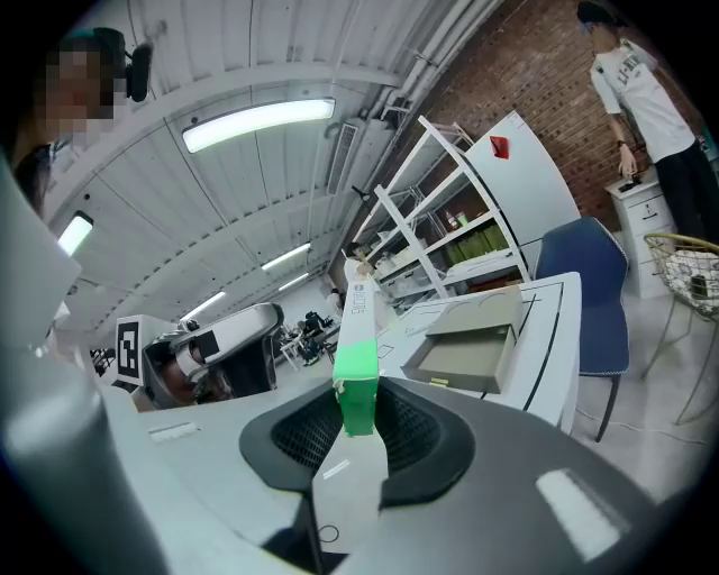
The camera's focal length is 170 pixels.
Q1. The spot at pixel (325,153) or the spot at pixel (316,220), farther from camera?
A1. The spot at pixel (316,220)

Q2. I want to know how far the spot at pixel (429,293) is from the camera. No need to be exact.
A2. 8 ft

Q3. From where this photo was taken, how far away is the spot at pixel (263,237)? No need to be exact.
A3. 10 ft

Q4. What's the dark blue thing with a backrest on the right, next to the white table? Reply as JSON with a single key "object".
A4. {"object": "chair"}

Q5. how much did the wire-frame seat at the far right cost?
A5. Can't tell from the photo.

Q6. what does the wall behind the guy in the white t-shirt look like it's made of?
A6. It looks like it's made of brick.

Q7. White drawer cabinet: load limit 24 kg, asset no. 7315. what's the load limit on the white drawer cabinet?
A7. The white drawer cabinet's load limit is 24 kg.

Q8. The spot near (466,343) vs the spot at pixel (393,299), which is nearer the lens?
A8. The spot near (466,343)

